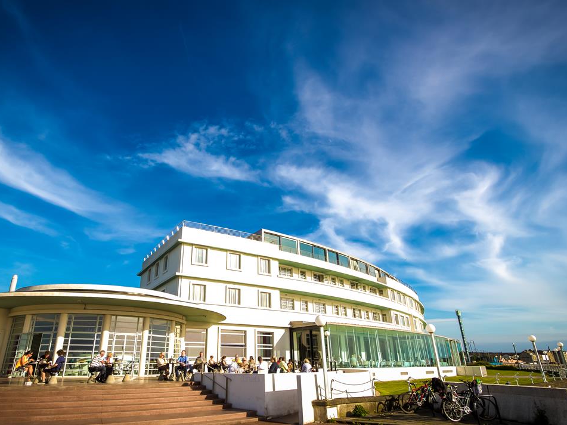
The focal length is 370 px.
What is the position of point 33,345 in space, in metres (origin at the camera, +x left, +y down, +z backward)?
(12.53, 6.70, -18.06)

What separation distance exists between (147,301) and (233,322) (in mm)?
9869

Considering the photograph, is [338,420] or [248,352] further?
[248,352]

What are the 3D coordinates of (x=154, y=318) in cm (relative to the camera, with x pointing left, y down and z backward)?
(723, 597, -2057)

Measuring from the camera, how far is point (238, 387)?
1525cm

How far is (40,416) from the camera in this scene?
11.3 meters

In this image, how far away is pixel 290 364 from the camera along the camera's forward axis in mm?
22047

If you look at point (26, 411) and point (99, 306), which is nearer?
point (26, 411)

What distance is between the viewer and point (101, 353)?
56.5 ft

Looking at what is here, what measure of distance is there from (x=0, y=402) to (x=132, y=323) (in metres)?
8.09

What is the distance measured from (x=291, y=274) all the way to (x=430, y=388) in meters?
19.3

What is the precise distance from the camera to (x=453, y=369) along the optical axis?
39976 millimetres

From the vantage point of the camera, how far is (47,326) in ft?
60.0

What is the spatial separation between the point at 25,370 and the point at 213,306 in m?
12.0

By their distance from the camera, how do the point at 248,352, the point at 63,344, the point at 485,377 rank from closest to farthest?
the point at 63,344 < the point at 248,352 < the point at 485,377

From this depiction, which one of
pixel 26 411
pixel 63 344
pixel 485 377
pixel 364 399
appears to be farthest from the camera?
pixel 485 377

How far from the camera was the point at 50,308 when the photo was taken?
59.7ft

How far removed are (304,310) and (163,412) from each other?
20.8m

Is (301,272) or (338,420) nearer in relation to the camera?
(338,420)

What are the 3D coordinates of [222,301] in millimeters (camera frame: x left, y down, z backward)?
(4573, 6697, -27408)

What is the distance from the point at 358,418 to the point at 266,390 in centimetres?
342

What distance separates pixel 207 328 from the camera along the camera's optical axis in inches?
1027

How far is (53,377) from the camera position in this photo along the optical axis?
14791 mm
